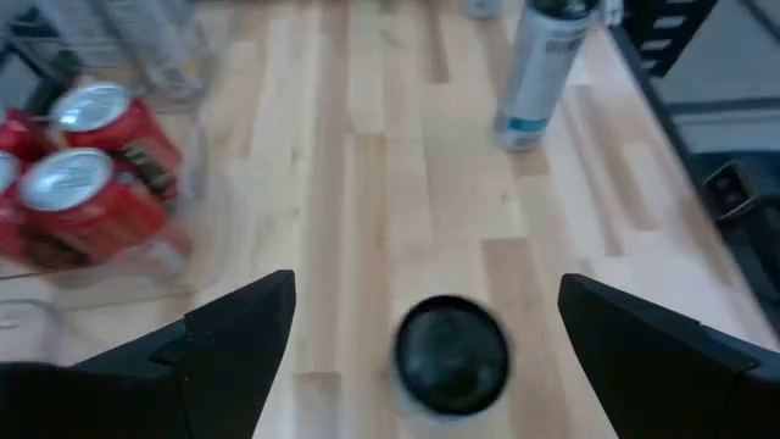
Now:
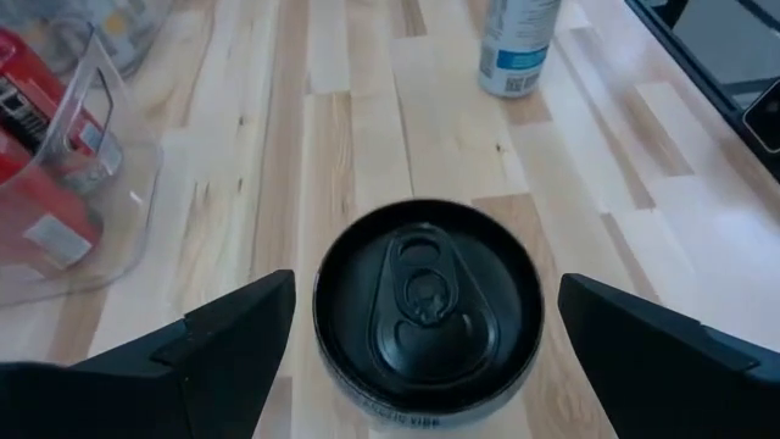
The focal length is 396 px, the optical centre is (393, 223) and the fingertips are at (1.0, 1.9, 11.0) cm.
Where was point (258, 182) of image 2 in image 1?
[310, 212]
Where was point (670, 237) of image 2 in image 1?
[632, 282]
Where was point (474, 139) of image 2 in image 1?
[485, 187]
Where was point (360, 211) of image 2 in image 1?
[391, 244]
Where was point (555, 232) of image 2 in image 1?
[542, 272]
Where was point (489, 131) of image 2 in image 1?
[497, 180]
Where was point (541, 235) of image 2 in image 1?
[532, 275]
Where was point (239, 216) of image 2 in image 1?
[296, 242]
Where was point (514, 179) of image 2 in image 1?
[515, 225]
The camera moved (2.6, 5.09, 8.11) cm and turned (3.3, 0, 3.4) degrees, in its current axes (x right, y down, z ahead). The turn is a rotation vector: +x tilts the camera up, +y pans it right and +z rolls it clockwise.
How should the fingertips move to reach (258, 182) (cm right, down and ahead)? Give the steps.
Same point in image 1: (310, 212)
Lens distortion: small
Corrected for the turn = (310, 212) rotated by (-3.3, 0, -3.4) degrees = (310, 240)
Parallax in y = 240 − 182 = 58 px
Pixels from centre = 240 − 223 = 17 px
Depth = (focal length × move down − pixels from centre × move ahead) / parallax = (396 × 5.09 − 17 × 8.11) / 58 = (2015.64 − 137.87) / 58 = 1877.77 / 58 = 32.4 cm
Right of the camera = (x − centre x) × depth / focal length = (258 − 393) × 32.4 / 396 = -11.0 cm
Down from the camera = (y − centre y) × depth / focal length = (182 − 223) × 32.4 / 396 = -3.4 cm
From the fingertips = (right, down, depth) − fingertips = (-11.0, -3.4, 32.4) − (1.0, 1.9, 11.0) = (-12.0, -5.3, 21.4) cm
Between the fingers? no
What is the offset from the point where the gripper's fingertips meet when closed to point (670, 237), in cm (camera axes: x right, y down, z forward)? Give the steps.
Same point in image 1: (632, 282)
Lens distortion: small
Corrected for the turn = (632, 282) rotated by (-3.3, 0, -3.4) degrees = (638, 291)
Parallax in y = 291 − 237 = 54 px
Pixels from centre = 291 − 223 = 68 px
Depth = (focal length × move down − pixels from centre × move ahead) / parallax = (396 × 5.09 − 68 × 8.11) / 54 = (2015.64 − 551.48) / 54 = 1464.16 / 54 = 27.1 cm
Right of the camera ≈ 19.2 cm
Down from the camera ≈ 1.0 cm
From the fingertips = (right, down, depth) − fingertips = (19.2, 1.0, 27.1) − (1.0, 1.9, 11.0) = (18.2, -0.9, 16.1) cm
Between the fingers? no
